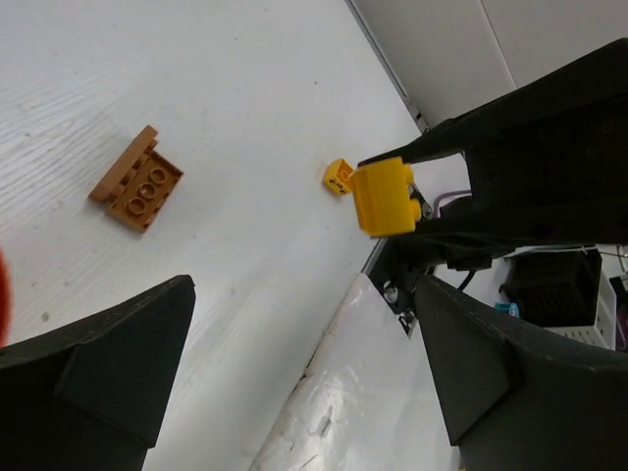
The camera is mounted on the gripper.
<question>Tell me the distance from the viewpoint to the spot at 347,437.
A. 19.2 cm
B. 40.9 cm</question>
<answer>B</answer>
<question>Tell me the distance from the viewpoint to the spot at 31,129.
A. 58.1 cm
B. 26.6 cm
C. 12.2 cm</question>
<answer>B</answer>
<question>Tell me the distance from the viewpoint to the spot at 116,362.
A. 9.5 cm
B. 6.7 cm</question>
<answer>A</answer>
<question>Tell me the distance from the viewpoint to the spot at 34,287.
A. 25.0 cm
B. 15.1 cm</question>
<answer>A</answer>
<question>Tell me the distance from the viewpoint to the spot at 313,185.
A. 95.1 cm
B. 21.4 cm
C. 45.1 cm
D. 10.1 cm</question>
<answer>C</answer>
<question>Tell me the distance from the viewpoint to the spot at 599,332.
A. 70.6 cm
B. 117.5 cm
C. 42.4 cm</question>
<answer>A</answer>
